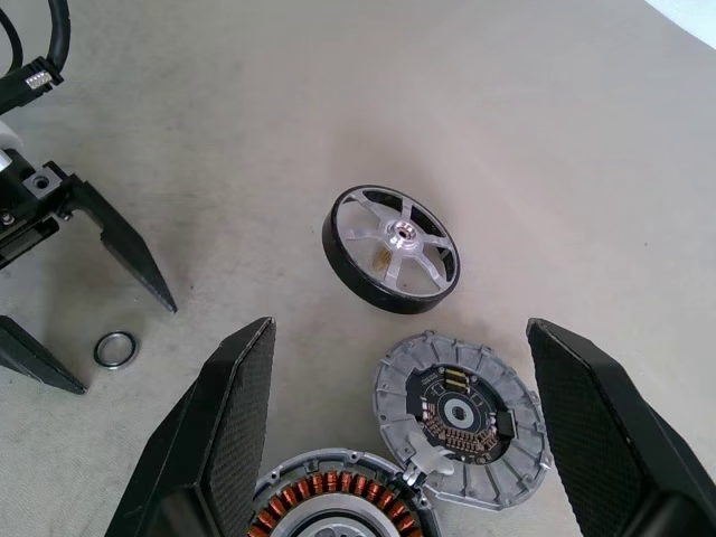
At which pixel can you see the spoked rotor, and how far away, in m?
(392, 256), 0.231 m

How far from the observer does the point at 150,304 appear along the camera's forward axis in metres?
0.230

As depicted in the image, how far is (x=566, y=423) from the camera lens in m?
0.086

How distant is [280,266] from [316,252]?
0.024 m

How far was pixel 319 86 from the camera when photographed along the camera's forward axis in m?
0.356

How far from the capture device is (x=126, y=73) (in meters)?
0.325

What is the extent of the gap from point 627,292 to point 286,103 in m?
0.276

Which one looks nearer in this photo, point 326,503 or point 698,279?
point 326,503

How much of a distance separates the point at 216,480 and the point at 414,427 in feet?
0.477

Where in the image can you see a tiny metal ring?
[115,350]

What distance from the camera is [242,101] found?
330 millimetres

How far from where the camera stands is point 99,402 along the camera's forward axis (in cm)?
20.1

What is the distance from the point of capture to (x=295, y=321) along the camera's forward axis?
240 millimetres

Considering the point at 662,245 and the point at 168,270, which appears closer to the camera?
the point at 168,270

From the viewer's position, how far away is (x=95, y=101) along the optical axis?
0.303m

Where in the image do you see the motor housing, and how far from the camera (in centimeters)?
(341, 510), 17.3 centimeters

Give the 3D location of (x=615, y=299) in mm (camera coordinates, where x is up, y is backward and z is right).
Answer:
(-22, -285, 173)

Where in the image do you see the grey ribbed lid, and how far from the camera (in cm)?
(465, 416), 21.3 cm

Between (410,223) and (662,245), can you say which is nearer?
(410,223)

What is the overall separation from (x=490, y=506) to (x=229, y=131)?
0.895 feet

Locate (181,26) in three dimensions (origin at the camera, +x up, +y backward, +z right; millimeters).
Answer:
(200, -367, -141)
